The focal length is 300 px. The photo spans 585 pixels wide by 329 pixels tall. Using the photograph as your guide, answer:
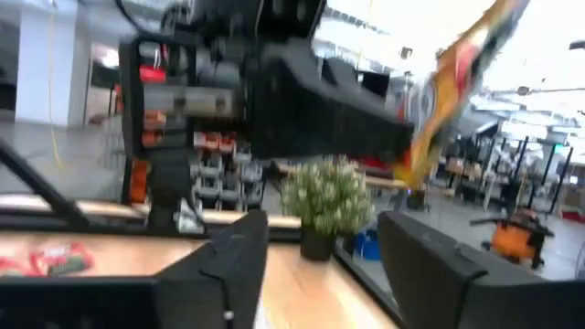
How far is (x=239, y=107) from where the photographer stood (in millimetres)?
159

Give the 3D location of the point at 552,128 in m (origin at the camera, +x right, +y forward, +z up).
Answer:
(3.803, 4.357, 0.548)

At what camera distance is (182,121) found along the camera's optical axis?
150 mm

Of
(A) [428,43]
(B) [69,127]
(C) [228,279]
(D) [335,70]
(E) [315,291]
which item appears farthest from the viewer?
(B) [69,127]

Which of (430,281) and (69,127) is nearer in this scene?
(430,281)

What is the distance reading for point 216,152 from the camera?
212.4 cm

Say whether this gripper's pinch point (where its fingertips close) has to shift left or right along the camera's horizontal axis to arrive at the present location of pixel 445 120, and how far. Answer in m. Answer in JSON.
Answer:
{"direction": "right", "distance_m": 0.047}

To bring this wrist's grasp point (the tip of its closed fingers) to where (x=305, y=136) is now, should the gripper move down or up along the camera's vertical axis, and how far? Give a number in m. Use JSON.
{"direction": "up", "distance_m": 0.033}

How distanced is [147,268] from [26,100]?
502.7 cm

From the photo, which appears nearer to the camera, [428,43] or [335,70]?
[335,70]

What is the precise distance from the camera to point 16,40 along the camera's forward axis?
153.17 inches

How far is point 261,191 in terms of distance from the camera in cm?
221.1

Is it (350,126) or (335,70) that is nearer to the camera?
(350,126)

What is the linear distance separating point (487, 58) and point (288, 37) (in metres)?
0.122

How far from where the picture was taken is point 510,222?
11.238ft

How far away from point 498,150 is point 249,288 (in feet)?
18.114

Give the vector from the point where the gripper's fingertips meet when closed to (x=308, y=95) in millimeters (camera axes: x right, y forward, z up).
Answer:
(-4, 34, 52)

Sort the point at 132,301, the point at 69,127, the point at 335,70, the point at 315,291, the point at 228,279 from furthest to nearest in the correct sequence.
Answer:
the point at 69,127 > the point at 315,291 > the point at 335,70 > the point at 228,279 > the point at 132,301

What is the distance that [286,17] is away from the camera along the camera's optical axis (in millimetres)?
190

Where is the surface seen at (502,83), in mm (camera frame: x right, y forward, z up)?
(3075, 4383, 1218)

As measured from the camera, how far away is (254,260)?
8.3 cm

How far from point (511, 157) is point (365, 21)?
3126 mm

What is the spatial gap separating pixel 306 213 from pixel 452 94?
17.72 inches

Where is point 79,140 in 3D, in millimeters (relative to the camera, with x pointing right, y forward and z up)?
(-2985, 4061, 347)

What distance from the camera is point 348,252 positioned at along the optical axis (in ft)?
2.294

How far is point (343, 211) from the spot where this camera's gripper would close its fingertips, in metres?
0.429

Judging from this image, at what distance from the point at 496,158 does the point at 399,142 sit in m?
5.454
